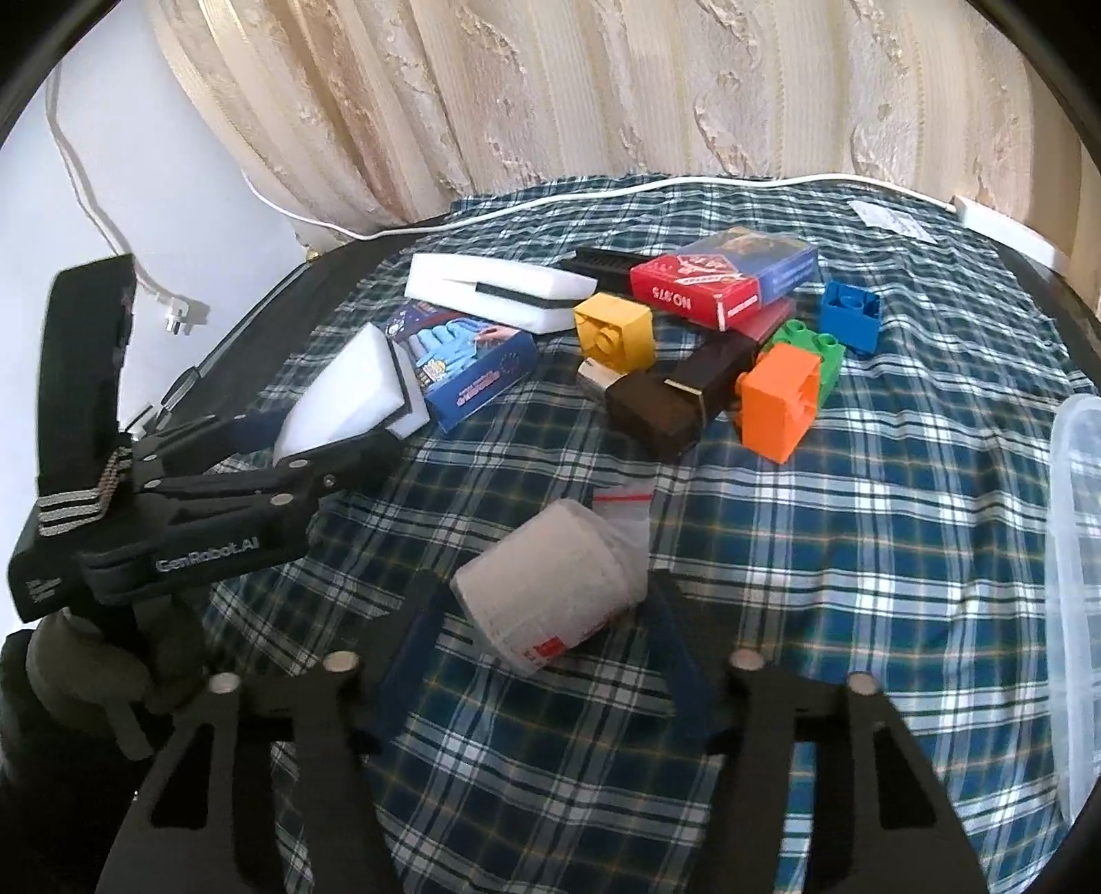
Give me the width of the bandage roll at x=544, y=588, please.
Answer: approx. 43 millimetres
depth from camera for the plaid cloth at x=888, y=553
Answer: approx. 105 millimetres
